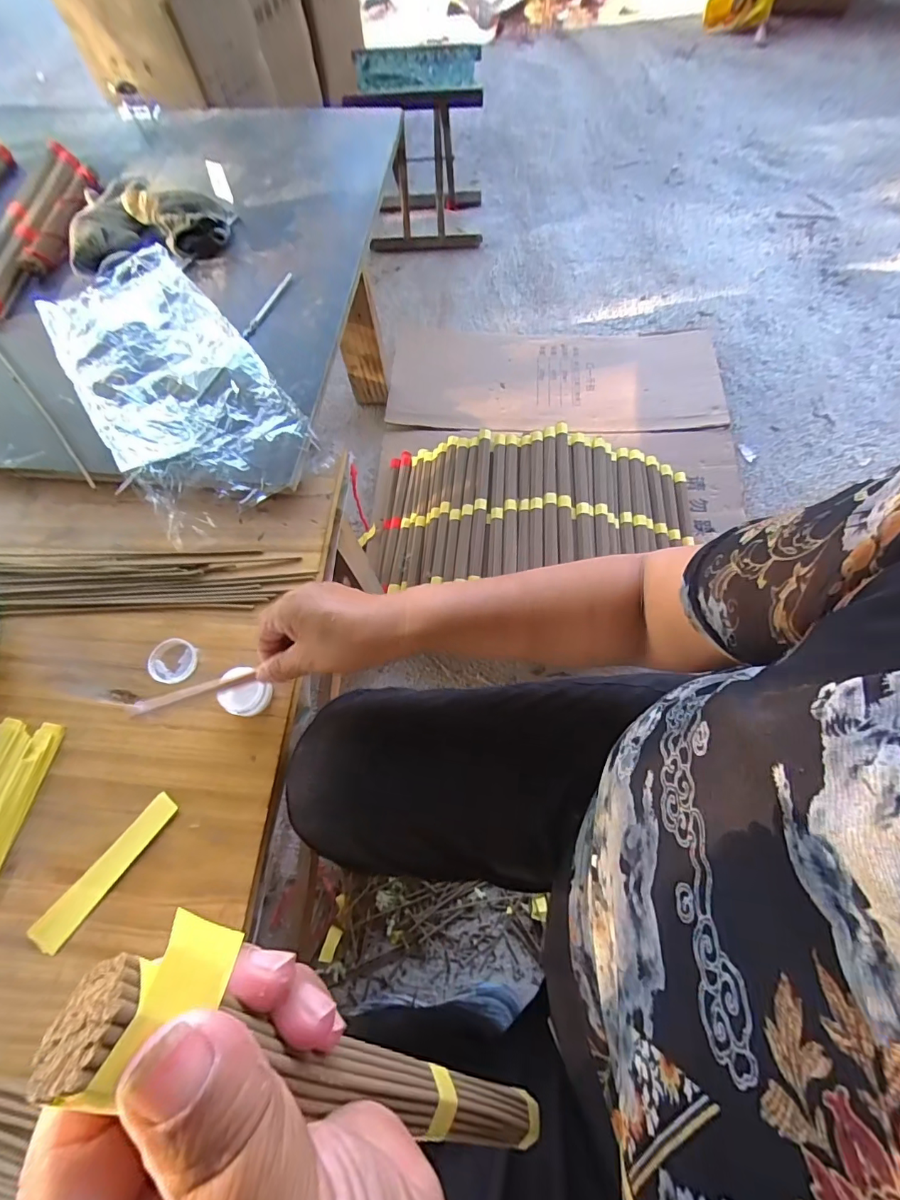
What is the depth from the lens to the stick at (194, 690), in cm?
33.6
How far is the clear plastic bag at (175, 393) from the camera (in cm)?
49.3
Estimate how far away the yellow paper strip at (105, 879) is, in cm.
33.5
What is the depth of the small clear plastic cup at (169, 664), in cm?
39.2
